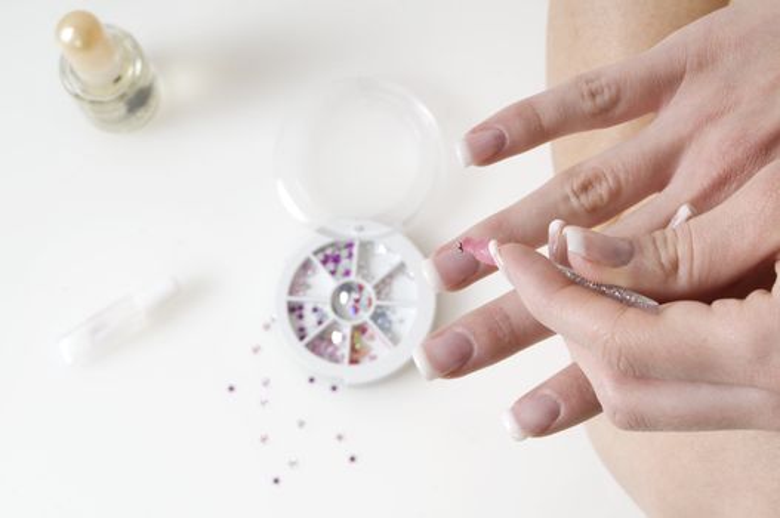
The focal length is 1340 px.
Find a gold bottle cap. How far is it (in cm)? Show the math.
Position in the image: (88, 48)
Edge pixels: (67, 14), (110, 82)
Size in pixels = √((110 - 67)² + (82 - 14)²) = 80 px
Actual size ≈ 2.5 cm
Distance from the camera = focal length × actual size / size in pixels = 1340 × 2.5 / 80 = 41.9 cm
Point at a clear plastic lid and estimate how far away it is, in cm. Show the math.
Position in the image: (357, 154)
Edge pixels: (276, 178), (438, 132)
Size in pixels = √((438 - 276)² + (178 - 132)²) = 168 px
Actual size ≈ 5.8 cm
Distance from the camera = focal length × actual size / size in pixels = 1340 × 5.8 / 168 = 46.3 cm
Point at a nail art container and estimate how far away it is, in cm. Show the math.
Position in the image: (357, 230)
Edge pixels: (348, 384), (363, 79)
Size in pixels = √((363 - 348)² + (384 - 79)²) = 305 px
Actual size ≈ 10.2 cm
Distance from the camera = focal length × actual size / size in pixels = 1340 × 10.2 / 305 = 44.8 cm
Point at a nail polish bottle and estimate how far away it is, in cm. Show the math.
Position in the image: (105, 73)
Edge pixels: (67, 14), (141, 125)
Size in pixels = √((141 - 67)² + (125 - 14)²) = 133 px
Actual size ≈ 4.4 cm
Distance from the camera = focal length × actual size / size in pixels = 1340 × 4.4 / 133 = 44.3 cm
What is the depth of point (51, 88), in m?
0.470
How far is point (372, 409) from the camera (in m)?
0.436
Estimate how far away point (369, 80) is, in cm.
46.3
